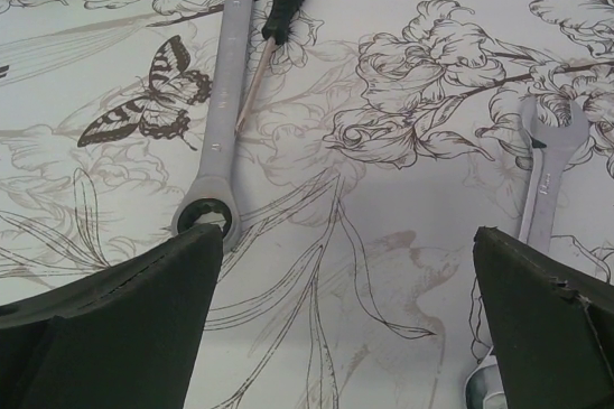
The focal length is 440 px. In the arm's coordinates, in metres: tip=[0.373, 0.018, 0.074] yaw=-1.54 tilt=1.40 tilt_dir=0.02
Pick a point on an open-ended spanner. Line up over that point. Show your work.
Open-ended spanner: at (556, 143)
Where the gripper would land: (338, 292)
Gap right in the picture ≈ 0.122 m
Gap up in the picture ≈ 0.082 m
Picture right, in the arm's axes = (cos(yaw), sin(yaw)) = (cos(-1.54), sin(-1.54)) = (0.031, -1.000)
Picture up, in the arm's axes = (-sin(yaw), cos(yaw)) = (1.000, 0.031)
Move = gap right · picture right + gap up · picture up = 0.122 · (0.031, -1.000) + 0.082 · (1.000, 0.031) = (0.086, -0.119) m
Target = tip + move = (0.373, 0.018) + (0.086, -0.119) = (0.459, -0.101) m
Length of the move = √(0.086² + (-0.119)²) = 0.147 m
Lined up before the move (within 0.02 m)? 0.147 ≥ 0.02, so no
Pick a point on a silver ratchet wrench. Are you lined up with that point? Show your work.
Silver ratchet wrench: at (207, 203)
Where the gripper would land: (338, 292)
Gap right in the picture ≈ -0.065 m
Gap up in the picture ≈ 0.041 m
Picture right, in the arm's axes = (cos(yaw), sin(yaw)) = (cos(-1.54), sin(-1.54)) = (0.031, -1.000)
Picture up, in the arm's axes = (-sin(yaw), cos(yaw)) = (1.000, 0.031)
Move = gap right · picture right + gap up · picture up = -0.065 · (0.031, -1.000) + 0.041 · (1.000, 0.031) = (0.039, 0.066) m
Target = tip + move = (0.373, 0.018) + (0.039, 0.066) = (0.412, 0.084) m
Length of the move = √(0.039² + 0.066²) = 0.077 m
Lined up (within 0.02 m)? 0.077 ≥ 0.02, so no
